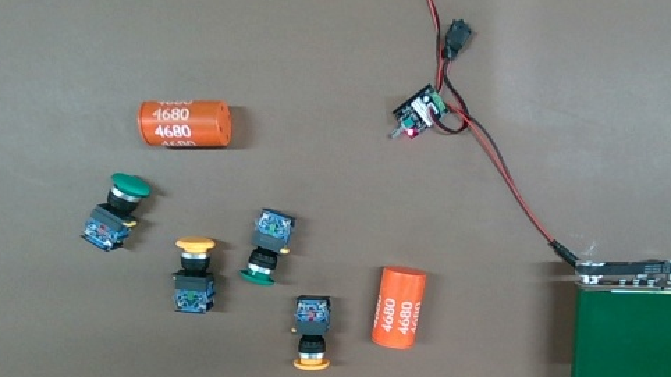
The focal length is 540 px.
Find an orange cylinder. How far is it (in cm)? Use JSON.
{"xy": [181, 124], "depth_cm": 53.3}
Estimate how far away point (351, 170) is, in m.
0.584
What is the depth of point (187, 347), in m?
0.610
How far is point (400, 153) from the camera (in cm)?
58.1
